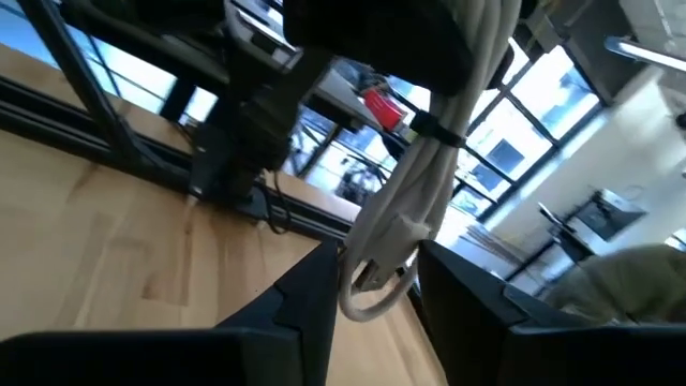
What movement along the gripper's own three axes takes its tips to the black strap? No need to be exact.
Answer:
right: 10 millimeters, up: 39 millimeters, forward: 1 millimeter
